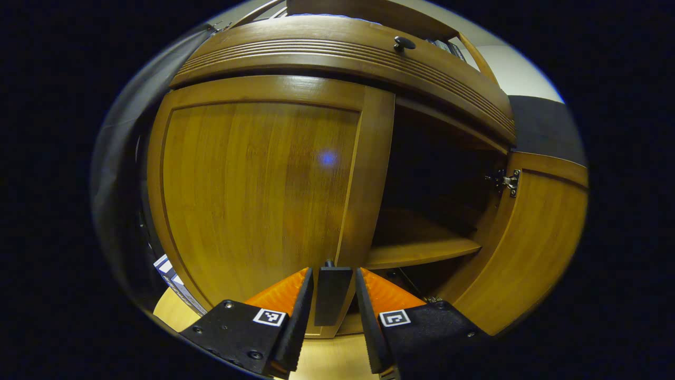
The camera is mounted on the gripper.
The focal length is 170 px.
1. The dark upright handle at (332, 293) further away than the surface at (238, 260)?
nope
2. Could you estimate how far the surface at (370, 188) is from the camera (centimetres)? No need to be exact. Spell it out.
sixteen centimetres
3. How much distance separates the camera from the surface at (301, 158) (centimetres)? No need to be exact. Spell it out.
fifteen centimetres
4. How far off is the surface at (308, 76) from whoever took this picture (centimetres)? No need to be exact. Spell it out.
twelve centimetres
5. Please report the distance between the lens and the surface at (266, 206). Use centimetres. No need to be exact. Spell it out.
sixteen centimetres
